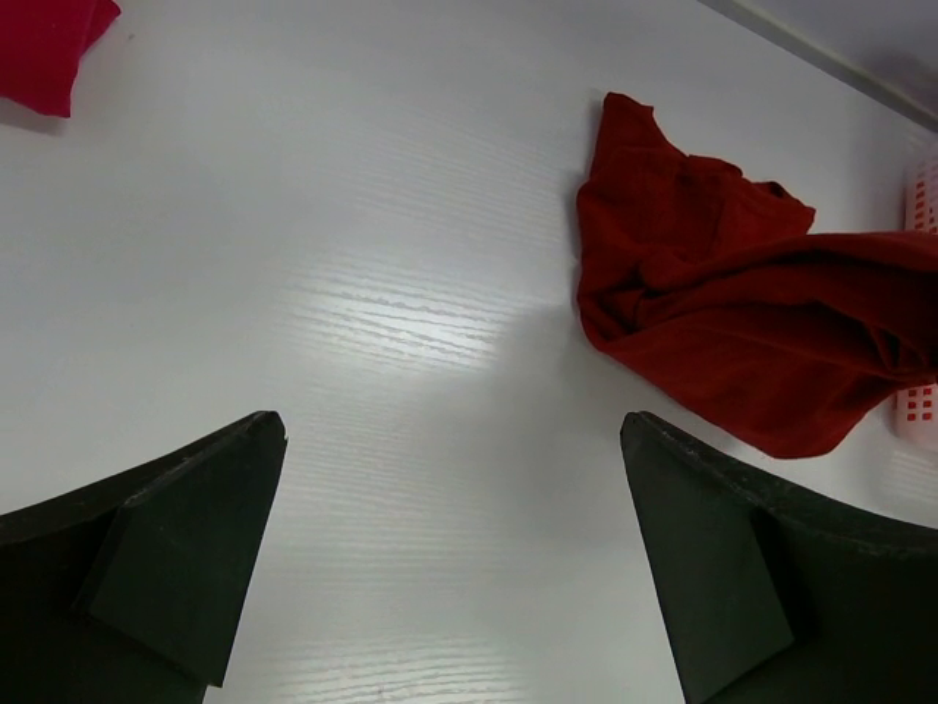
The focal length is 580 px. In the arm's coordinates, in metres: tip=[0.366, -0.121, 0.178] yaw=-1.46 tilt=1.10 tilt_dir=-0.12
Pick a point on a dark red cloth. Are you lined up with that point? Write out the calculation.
Dark red cloth: pixel (780, 330)
Going straight down, the gripper lands at: (330, 440)
Error right in the picture ≈ 0.193 m
Error up in the picture ≈ 0.051 m
Picture right, in the arm's axes = (cos(yaw), sin(yaw)) = (cos(-1.46), sin(-1.46)) = (0.111, -0.994)
Picture up, in the arm's axes = (-sin(yaw), cos(yaw)) = (0.994, 0.111)
Move = error right * picture right + error up * picture up = 0.193 * (0.111, -0.994) + 0.051 * (0.994, 0.111) = (0.072, -0.186) m
Goal = tip + move = (0.366, -0.121) + (0.072, -0.186) = (0.438, -0.307) m
Length of the move = sqrt(0.072^2 + (-0.186)^2) = 0.199 m
Lined up (within 0.02 m)? 0.199 >= 0.02, so no
